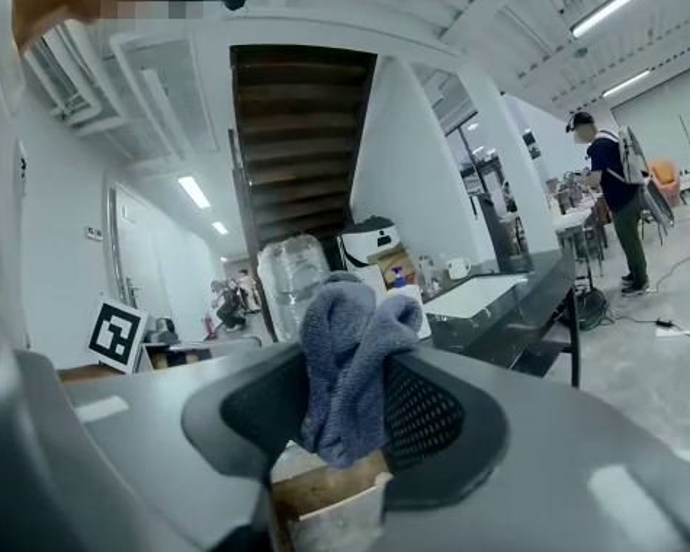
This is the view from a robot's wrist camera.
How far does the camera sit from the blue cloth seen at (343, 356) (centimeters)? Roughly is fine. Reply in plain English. From the lens, the blue cloth seen at (343, 356) is about 10 cm away.
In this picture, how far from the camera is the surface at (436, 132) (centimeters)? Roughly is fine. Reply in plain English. The surface at (436, 132) lies at roughly 136 cm from the camera.
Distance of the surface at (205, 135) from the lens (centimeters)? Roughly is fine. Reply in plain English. Seen from the camera, the surface at (205, 135) lies at a depth of 181 cm.
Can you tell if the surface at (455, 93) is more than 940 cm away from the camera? no
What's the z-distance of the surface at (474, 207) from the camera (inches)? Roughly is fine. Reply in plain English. The depth of the surface at (474, 207) is 68 in.
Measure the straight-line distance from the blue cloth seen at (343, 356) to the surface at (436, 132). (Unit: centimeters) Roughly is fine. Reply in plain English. From the blue cloth seen at (343, 356) to the surface at (436, 132) it is 183 cm.
